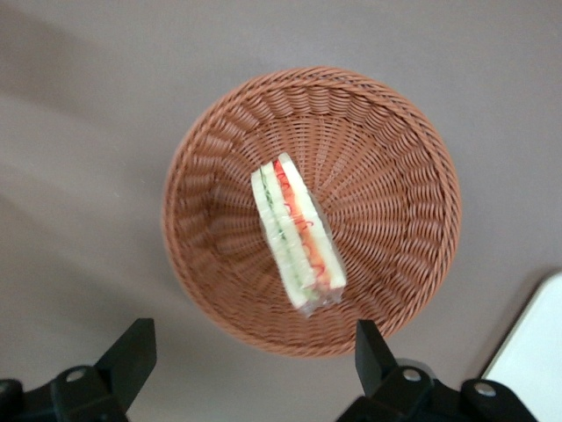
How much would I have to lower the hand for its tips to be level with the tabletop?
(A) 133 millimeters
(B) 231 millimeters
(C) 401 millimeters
(B)
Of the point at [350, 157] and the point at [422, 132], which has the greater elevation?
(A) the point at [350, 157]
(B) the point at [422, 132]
(B)
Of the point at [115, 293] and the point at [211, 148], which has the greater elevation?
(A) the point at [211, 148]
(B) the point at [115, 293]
(A)
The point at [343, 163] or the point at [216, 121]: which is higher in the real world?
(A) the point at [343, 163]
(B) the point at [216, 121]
(B)
